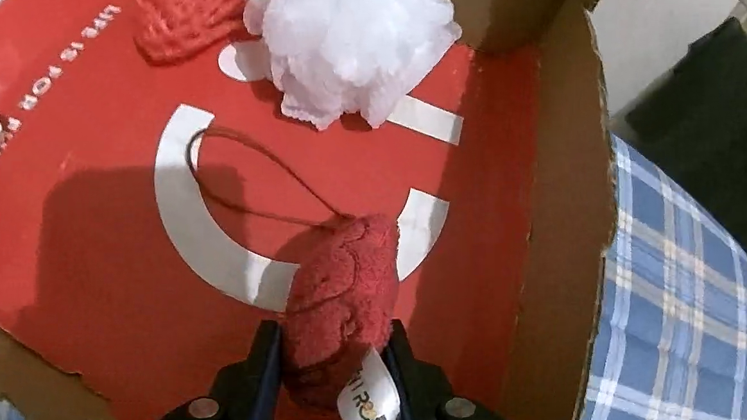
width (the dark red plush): 32 millimeters
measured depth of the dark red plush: 106 millimeters
